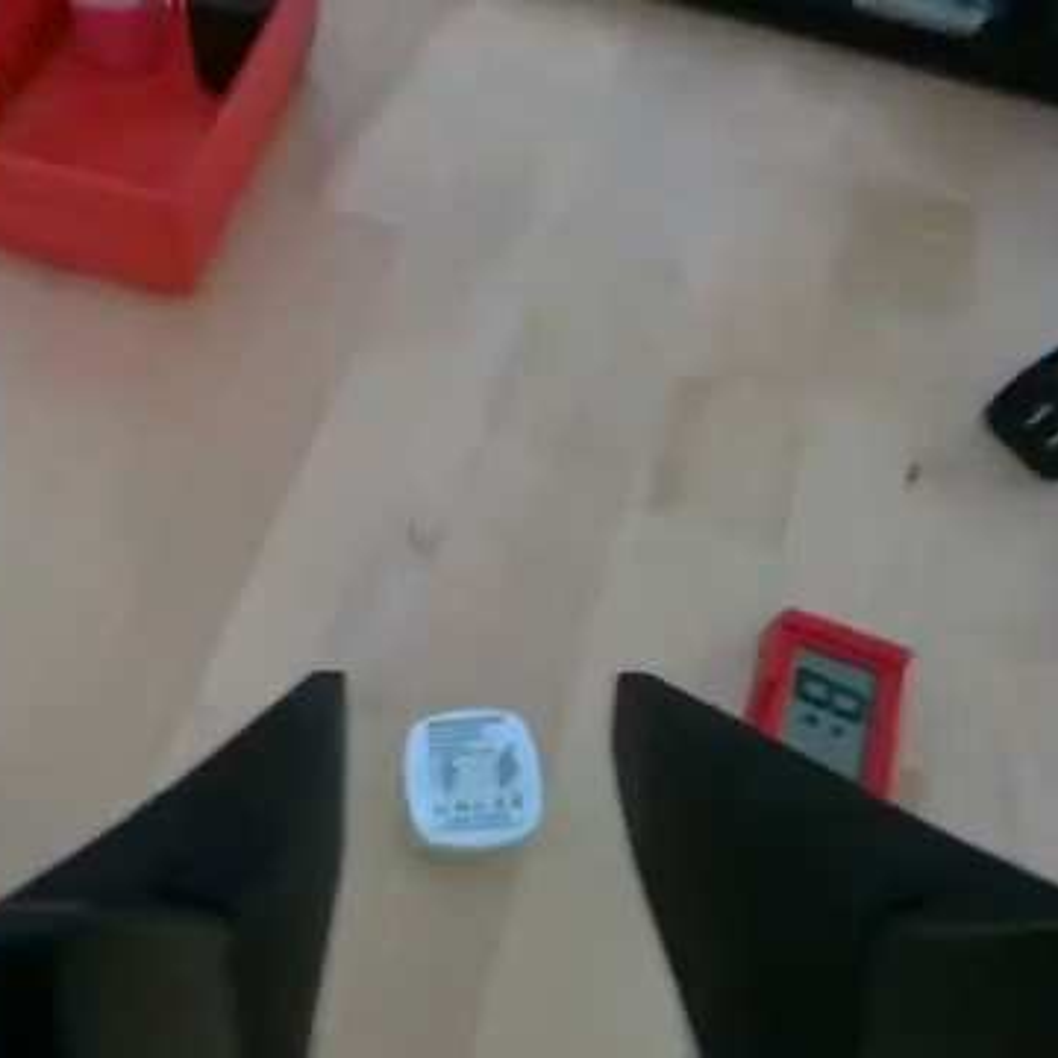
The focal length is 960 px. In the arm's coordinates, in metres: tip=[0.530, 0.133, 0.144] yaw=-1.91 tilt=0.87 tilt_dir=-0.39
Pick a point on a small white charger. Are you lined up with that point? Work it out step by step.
Small white charger: pixel (471, 762)
Spot straight below the gripper: (403, 903)
Error right in the picture ≈ 0.014 m
Error up in the picture ≈ 0.024 m
Picture right, in the arm's axes = (cos(yaw), sin(yaw)) = (cos(-1.91), sin(-1.91)) = (-0.333, -0.943)
Picture up, in the arm's axes = (-sin(yaw), cos(yaw)) = (0.943, -0.333)
Move = error right × picture right + error up × picture up = 0.014 × (-0.333, -0.943) + 0.024 × (0.943, -0.333) = (0.018, -0.021) m
New position = tip + move = (0.530, 0.133) + (0.018, -0.021) = (0.548, 0.112) m
Length of the move = √(0.018² + (-0.021)²) = 0.028 m
Lined up (within 0.02 m)? 0.028 ≥ 0.02, so no
